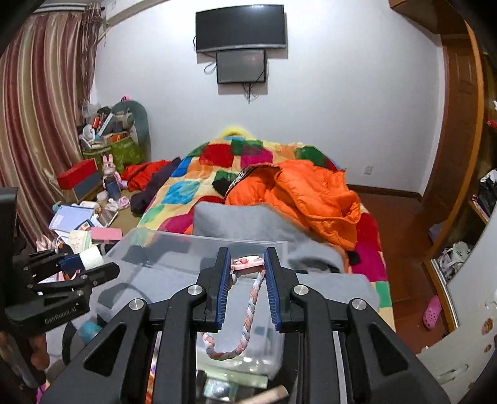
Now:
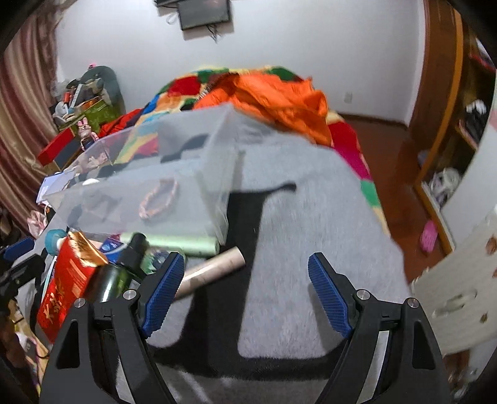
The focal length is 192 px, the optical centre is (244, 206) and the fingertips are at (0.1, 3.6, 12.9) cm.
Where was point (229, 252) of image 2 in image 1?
[277, 388]
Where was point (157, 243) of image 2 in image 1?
[215, 376]
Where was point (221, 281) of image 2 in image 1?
out of view
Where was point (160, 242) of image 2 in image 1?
[217, 375]
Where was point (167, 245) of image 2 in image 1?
[224, 379]
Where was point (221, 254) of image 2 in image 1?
[270, 389]
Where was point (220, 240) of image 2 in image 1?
[270, 377]
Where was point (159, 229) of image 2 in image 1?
[217, 365]
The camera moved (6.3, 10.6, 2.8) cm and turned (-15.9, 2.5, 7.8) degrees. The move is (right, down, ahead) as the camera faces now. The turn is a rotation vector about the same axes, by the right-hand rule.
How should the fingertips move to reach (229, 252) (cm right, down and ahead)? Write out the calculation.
In image 1: (277, 388)
Lens distortion: too large to triangulate
Estimated depth ≈ 14.9 cm
Right of the camera = (x - centre x) · depth / focal length = (229 - 244) · 14.9 / 192 = -1.2 cm
Down from the camera = (y - centre y) · depth / focal length = (252 - 206) · 14.9 / 192 = 3.6 cm
Offset = (right, down, depth) - fingertips = (-1.2, 3.6, 14.9) - (0.1, 3.6, 12.9) = (-1.3, 0.0, 2.0) cm
Is that point where the fingertips would close? no
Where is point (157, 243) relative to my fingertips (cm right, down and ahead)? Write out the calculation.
In image 1: (215, 376)
Lens distortion: too large to triangulate
Estimated depth ≈ 16.3 cm
Right of the camera ≈ -8.1 cm
Down from the camera ≈ 3.4 cm
Offset = (right, down, depth) - fingertips = (-8.1, 3.4, 16.3) - (0.1, 3.6, 12.9) = (-8.2, -0.2, 3.4) cm
Is that point where the fingertips would close? no
